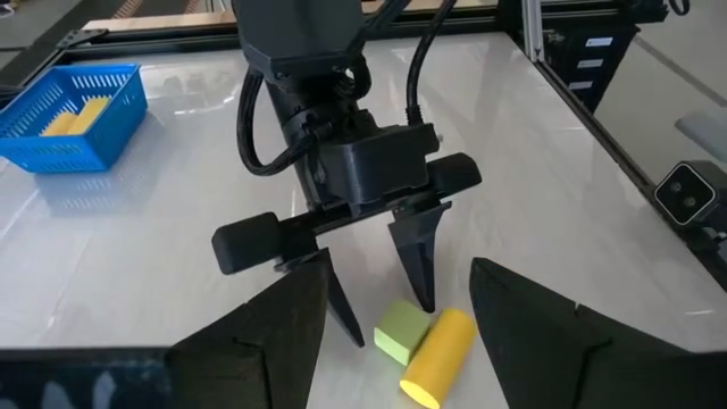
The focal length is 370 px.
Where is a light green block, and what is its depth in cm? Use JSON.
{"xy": [400, 331], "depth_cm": 24.8}
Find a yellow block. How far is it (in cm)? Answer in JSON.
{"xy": [429, 375], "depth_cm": 23.2}
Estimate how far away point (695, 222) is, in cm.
31.4
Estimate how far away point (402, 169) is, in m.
0.188
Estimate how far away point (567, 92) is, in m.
0.490
